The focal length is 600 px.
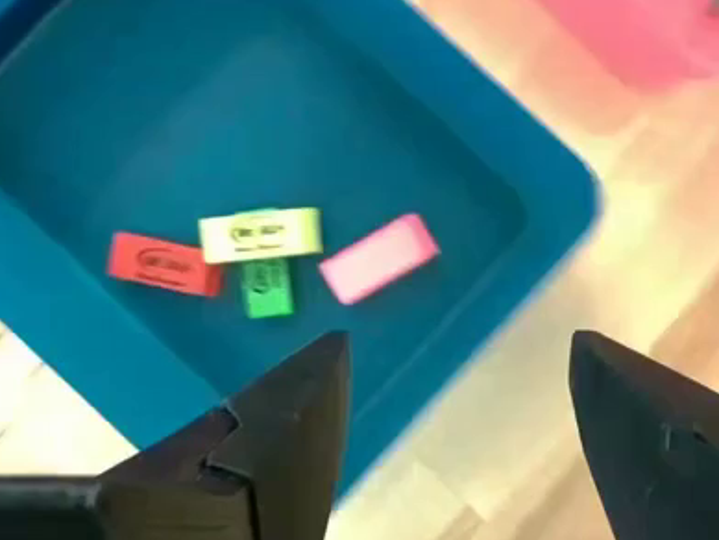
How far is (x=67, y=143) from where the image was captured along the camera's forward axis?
29.2cm

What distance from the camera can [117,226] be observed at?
29.1 cm

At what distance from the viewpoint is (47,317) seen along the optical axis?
9.73 inches

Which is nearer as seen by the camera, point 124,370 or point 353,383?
point 124,370

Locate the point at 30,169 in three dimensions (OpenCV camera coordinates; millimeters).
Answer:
(-153, -47, 294)

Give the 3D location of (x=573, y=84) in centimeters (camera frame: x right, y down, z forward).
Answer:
(10.3, -8.9, 27.7)

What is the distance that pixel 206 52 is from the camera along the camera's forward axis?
288 mm

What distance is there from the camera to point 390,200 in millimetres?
283

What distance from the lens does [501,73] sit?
280mm

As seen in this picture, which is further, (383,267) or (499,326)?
(383,267)

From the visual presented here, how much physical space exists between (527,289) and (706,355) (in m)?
0.117

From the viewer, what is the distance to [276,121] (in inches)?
11.26

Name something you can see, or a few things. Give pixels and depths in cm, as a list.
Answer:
- dark blue plastic bin [560, 196]: 24.4 cm

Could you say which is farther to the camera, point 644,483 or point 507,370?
point 507,370

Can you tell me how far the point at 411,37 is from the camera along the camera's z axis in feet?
0.776

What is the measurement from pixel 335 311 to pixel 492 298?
73 mm

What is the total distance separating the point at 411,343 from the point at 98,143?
17.4cm

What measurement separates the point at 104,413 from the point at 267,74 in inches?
6.44
